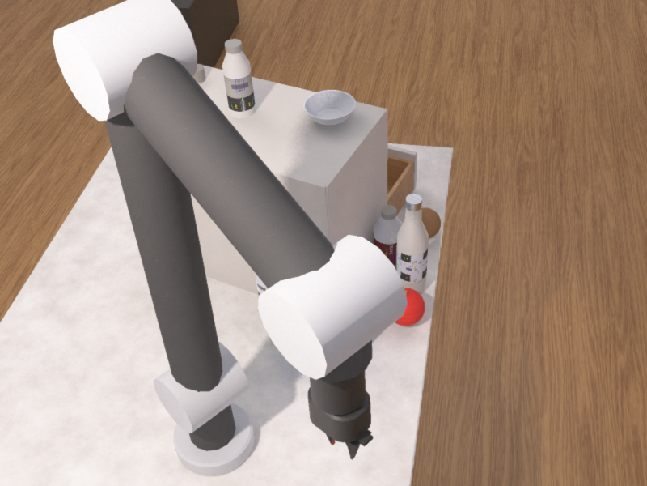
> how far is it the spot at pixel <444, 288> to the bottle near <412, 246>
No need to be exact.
1.0 m
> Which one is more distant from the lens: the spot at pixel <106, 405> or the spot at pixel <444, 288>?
The spot at pixel <444, 288>
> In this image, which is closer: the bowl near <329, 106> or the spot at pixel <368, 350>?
The spot at pixel <368, 350>
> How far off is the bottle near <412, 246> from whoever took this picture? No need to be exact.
1.5 m
